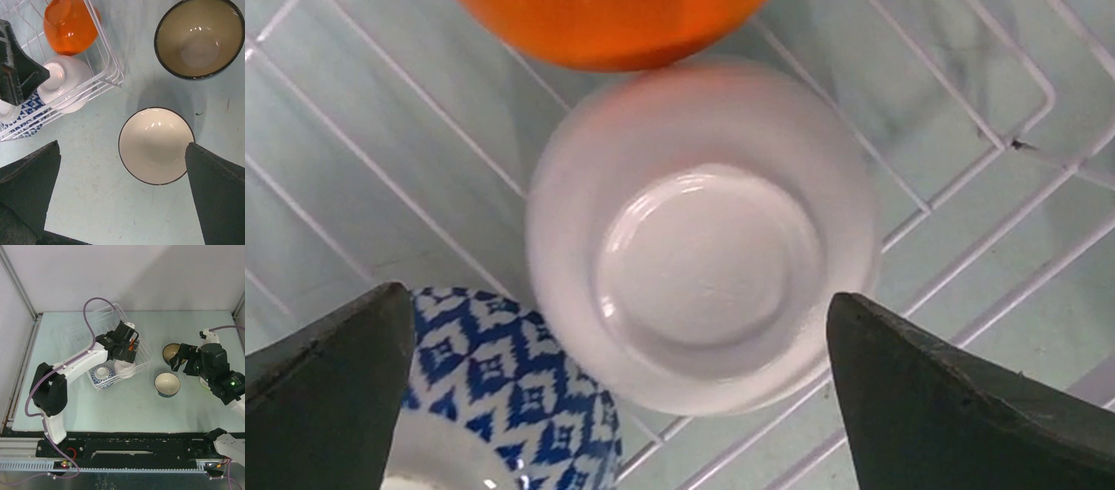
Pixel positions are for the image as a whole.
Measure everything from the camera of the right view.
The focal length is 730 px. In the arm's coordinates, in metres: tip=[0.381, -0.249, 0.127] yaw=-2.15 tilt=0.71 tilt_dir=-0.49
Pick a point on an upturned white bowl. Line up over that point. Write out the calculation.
Upturned white bowl: at (695, 232)
Spot straight below the gripper: (629, 268)
Error right in the picture ≈ 0.017 m
Error up in the picture ≈ 0.010 m
Picture right, in the arm's axes = (cos(yaw), sin(yaw)) = (cos(-2.15), sin(-2.15)) = (-0.547, -0.837)
Picture up, in the arm's axes = (-sin(yaw), cos(yaw)) = (0.837, -0.547)
Move = error right * picture right + error up * picture up = 0.017 * (-0.547, -0.837) + 0.010 * (0.837, -0.547) = (-0.001, -0.020) m
Goal = tip + move = (0.381, -0.249) + (-0.001, -0.020) = (0.380, -0.269) m
Length of the move = sqrt((-0.001)^2 + (-0.020)^2) = 0.02002 m
Lined up to begin with (within 0.02 m)? 0.02002 >= 0.02, so no
